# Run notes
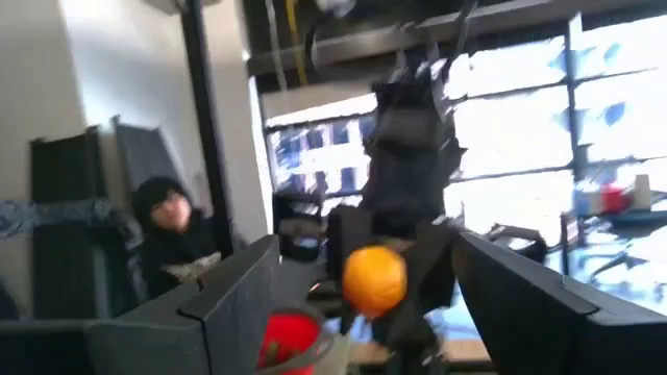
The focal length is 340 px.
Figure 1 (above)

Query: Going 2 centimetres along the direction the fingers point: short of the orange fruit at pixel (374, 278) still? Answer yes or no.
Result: Yes.
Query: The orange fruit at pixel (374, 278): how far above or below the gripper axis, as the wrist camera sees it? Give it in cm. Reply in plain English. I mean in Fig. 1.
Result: Jog 3.7 centimetres down.
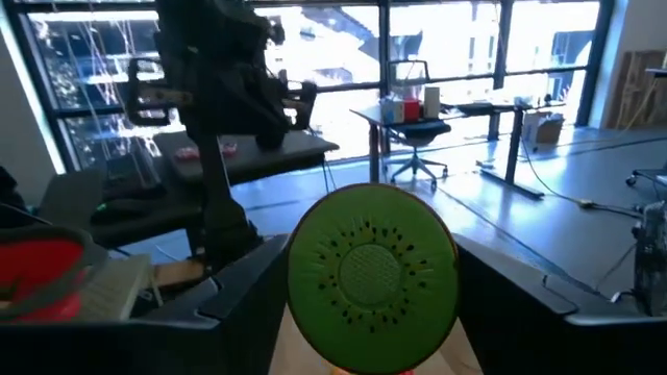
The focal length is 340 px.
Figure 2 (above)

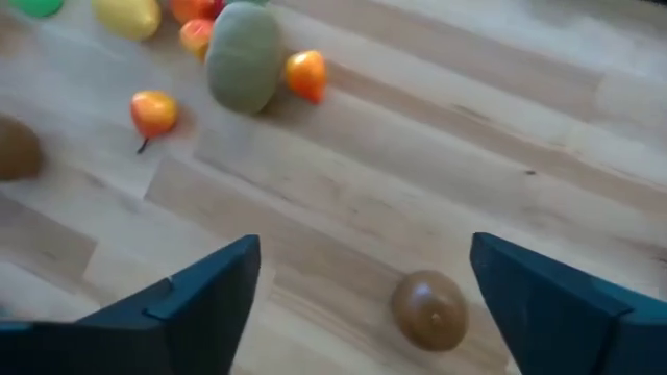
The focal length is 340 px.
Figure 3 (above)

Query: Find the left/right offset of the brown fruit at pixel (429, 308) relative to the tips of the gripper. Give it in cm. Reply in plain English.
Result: Around 4.4 centimetres to the right.
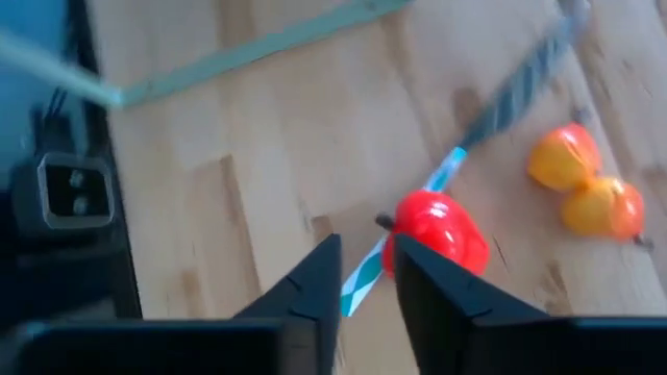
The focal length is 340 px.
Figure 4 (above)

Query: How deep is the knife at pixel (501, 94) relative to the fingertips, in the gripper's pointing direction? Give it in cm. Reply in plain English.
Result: About 10.9 centimetres, forward only.
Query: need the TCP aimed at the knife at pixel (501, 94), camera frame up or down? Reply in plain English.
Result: It's up.
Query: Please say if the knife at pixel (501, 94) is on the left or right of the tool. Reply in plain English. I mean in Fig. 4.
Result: Right.
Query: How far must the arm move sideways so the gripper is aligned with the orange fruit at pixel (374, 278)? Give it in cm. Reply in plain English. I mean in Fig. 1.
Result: Close to 0.5 centimetres to the right.
